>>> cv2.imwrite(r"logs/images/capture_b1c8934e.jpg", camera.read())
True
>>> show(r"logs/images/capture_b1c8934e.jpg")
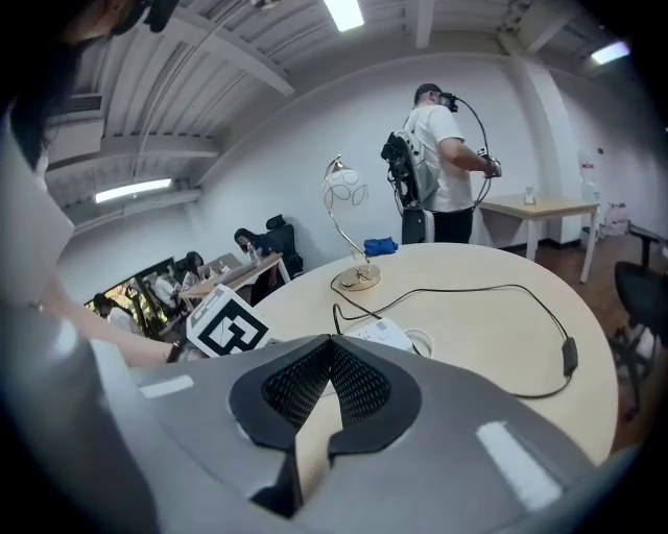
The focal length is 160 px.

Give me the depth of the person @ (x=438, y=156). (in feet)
2.0

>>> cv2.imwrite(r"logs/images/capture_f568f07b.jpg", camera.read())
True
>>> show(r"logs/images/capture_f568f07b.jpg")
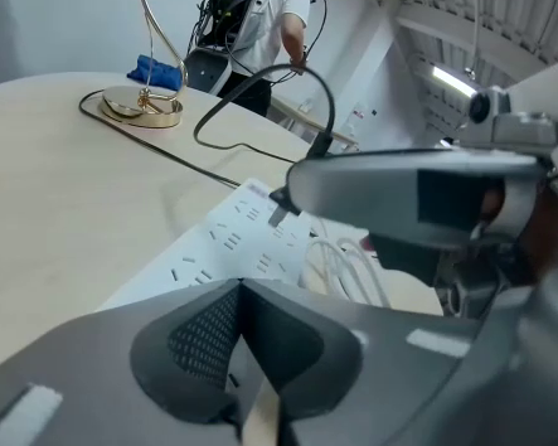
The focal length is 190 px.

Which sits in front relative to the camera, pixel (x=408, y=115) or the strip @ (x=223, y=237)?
strip @ (x=223, y=237)

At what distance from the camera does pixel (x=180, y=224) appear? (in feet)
0.5

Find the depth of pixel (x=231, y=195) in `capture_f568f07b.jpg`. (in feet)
0.6

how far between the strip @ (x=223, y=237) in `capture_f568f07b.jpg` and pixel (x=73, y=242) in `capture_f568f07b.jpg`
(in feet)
0.4

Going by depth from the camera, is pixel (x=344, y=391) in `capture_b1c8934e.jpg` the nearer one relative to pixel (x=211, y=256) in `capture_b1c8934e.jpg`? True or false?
True.

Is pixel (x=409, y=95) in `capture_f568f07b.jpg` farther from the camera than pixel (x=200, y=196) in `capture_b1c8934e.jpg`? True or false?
True.

